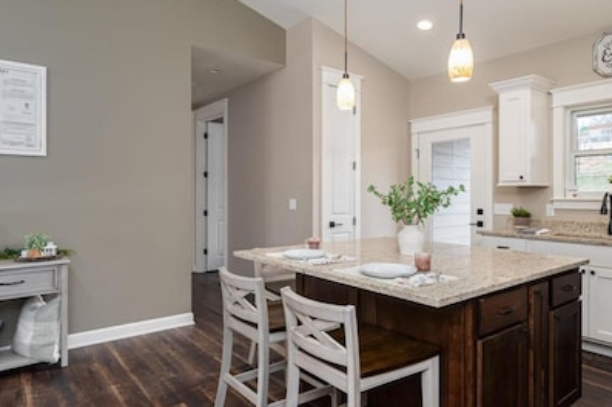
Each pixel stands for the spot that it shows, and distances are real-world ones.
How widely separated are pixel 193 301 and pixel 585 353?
3.86m

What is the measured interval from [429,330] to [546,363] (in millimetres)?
671

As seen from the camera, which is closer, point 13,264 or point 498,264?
point 498,264

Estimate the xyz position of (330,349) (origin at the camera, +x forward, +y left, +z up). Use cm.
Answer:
(162, -9, -55)

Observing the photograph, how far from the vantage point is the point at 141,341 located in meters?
3.67

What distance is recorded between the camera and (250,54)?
4.52 m

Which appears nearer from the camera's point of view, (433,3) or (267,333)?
(267,333)

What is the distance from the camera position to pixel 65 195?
11.6 ft

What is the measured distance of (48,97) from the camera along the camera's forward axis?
11.3 feet

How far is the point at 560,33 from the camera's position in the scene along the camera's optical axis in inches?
154

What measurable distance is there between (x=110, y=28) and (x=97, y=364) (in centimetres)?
271

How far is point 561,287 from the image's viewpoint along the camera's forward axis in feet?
7.03

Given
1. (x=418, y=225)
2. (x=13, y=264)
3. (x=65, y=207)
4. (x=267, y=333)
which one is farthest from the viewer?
(x=65, y=207)

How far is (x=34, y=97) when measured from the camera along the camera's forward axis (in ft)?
11.1

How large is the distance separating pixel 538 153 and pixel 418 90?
5.84 feet

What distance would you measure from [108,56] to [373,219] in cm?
316

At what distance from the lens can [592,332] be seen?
10.6 ft

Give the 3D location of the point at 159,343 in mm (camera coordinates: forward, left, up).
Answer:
(3626, 1213, -1162)

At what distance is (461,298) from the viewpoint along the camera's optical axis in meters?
1.59

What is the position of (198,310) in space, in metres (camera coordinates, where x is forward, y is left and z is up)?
(4.61, 1.14, -1.14)

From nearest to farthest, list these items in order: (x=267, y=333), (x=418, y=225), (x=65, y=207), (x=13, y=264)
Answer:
(x=267, y=333), (x=418, y=225), (x=13, y=264), (x=65, y=207)

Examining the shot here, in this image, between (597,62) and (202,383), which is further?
(597,62)

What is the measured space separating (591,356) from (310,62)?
357 cm
